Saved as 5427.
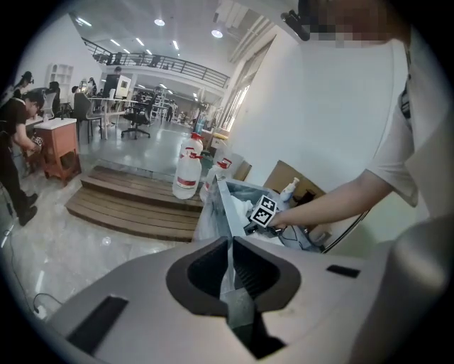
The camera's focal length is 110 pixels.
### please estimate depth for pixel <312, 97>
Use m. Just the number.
0.62

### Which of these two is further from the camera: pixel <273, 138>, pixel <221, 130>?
pixel <221, 130>

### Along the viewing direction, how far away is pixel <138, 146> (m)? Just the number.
1.60

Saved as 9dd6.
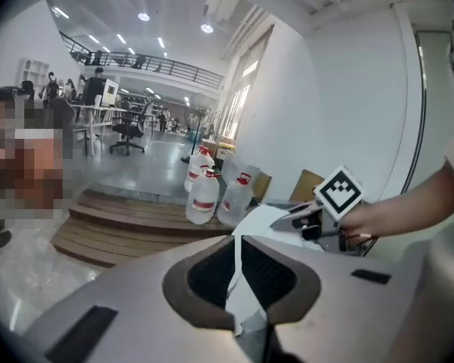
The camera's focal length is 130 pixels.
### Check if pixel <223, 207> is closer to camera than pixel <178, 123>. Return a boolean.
true

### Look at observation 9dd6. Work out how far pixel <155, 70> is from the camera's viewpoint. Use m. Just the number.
4.49

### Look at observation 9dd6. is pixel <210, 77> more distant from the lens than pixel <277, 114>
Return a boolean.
true

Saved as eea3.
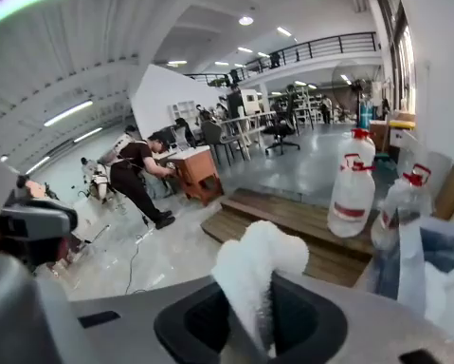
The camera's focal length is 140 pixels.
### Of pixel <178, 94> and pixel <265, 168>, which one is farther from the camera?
pixel <178, 94>

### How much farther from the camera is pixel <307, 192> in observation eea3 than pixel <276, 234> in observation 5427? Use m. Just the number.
0.82

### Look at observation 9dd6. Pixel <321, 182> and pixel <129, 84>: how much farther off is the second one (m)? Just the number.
3.61

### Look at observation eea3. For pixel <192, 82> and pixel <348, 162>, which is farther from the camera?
pixel <192, 82>

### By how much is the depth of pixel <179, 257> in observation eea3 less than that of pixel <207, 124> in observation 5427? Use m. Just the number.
3.75

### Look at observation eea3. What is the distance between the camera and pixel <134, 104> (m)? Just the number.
4.15

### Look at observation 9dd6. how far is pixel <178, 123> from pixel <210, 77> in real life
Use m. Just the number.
2.89

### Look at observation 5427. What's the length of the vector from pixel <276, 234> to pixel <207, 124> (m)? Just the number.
5.83

